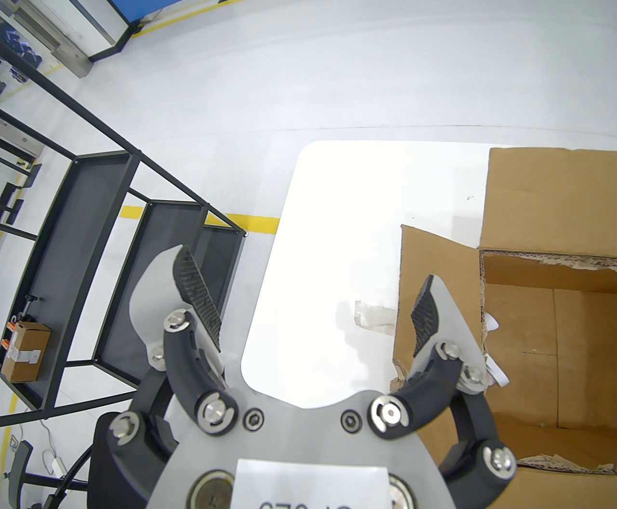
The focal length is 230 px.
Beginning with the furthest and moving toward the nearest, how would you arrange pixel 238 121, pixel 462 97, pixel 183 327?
pixel 238 121
pixel 462 97
pixel 183 327

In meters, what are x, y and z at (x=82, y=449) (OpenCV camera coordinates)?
(-1.270, 1.120, 1.201)

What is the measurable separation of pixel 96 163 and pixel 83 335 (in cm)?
129.4

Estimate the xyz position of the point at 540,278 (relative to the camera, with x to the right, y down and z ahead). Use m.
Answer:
(0.365, 0.030, 0.327)

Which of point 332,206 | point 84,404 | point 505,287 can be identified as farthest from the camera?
point 84,404

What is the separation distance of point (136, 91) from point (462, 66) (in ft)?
8.631

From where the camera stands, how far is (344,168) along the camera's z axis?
1.762 feet

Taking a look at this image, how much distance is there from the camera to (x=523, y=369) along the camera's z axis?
341mm

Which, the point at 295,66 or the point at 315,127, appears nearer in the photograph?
the point at 315,127

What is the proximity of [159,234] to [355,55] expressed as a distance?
1634 millimetres

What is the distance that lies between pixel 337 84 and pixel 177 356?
5.816 feet

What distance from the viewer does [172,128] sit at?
5.656 feet

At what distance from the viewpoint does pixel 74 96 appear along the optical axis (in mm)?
2448

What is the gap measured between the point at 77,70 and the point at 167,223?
3.313m

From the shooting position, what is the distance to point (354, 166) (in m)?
0.532

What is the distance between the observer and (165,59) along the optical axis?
2.068m

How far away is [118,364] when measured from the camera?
899mm

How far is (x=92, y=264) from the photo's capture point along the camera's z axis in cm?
60.7

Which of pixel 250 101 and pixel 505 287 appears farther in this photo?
pixel 250 101

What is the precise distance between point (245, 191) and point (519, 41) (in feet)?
6.018

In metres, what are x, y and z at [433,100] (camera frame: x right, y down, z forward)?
(0.730, -0.860, 1.202)

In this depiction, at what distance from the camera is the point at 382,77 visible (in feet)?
4.378
